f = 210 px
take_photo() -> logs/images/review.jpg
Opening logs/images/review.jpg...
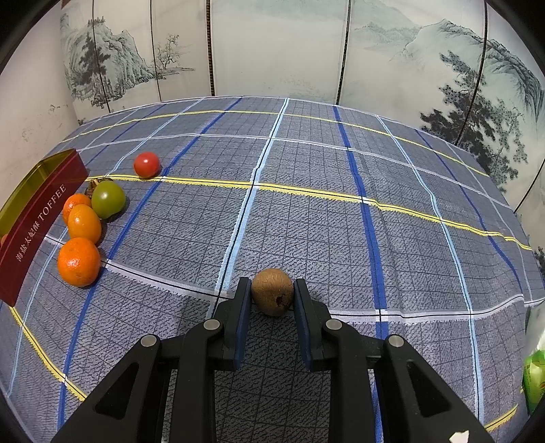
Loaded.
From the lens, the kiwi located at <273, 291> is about 10.4 centimeters away.
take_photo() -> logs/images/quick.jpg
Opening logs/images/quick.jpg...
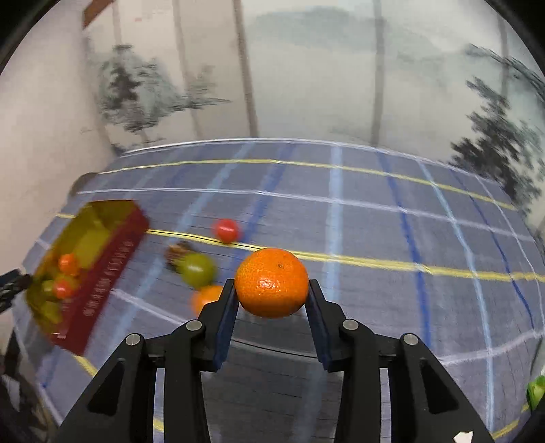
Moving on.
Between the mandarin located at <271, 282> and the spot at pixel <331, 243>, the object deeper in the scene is the spot at pixel <331, 243>.
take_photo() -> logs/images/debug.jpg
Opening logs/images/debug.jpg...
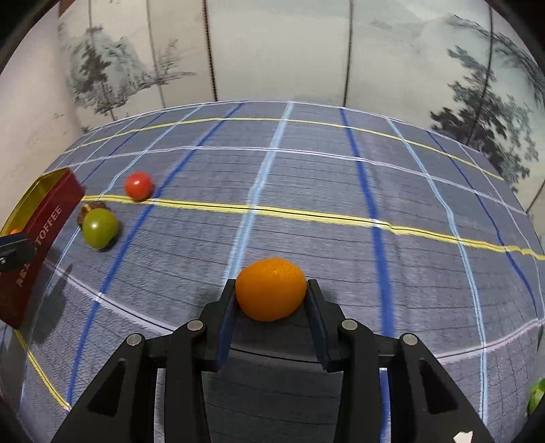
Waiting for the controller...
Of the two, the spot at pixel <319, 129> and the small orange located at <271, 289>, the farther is the spot at pixel <319, 129>.
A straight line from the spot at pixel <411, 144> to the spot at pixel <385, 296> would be 28.9 centimeters long.
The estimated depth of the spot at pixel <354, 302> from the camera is 12.0 centimeters.
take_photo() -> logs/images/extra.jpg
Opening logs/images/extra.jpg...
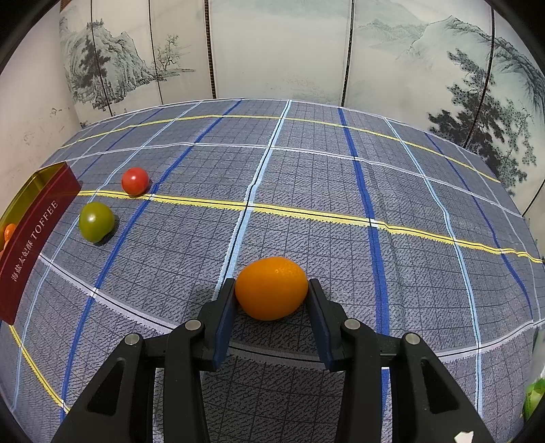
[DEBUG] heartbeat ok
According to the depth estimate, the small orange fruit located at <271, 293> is 9.8 centimeters from the camera.
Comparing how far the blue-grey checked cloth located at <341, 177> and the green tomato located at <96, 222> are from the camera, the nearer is the green tomato.
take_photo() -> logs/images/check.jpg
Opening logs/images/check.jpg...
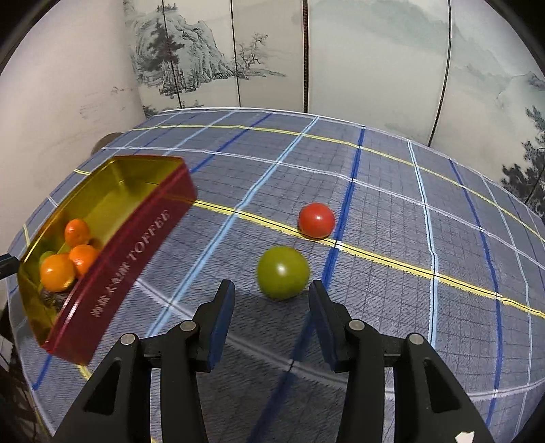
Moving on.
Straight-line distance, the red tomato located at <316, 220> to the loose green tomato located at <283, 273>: 6.0 centimeters.
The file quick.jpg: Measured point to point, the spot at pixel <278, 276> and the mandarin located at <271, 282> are 0.4 centimeters apart.
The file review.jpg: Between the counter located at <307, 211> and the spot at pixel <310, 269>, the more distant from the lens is the counter located at <307, 211>.
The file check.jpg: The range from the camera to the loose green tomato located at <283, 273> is 13.1 centimeters.
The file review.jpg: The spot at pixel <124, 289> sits 12.1 centimeters from the camera.
